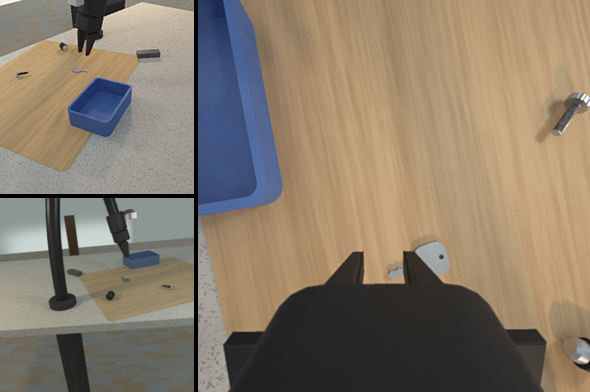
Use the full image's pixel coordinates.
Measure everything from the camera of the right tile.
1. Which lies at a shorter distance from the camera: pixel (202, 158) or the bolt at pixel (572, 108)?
pixel (202, 158)
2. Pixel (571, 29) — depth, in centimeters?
24.9 centimeters
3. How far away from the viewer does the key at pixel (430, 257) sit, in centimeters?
22.0 centimeters
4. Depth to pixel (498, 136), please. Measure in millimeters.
235 millimeters
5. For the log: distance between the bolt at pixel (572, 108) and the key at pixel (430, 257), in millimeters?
173 millimeters
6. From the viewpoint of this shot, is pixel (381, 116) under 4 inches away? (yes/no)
no
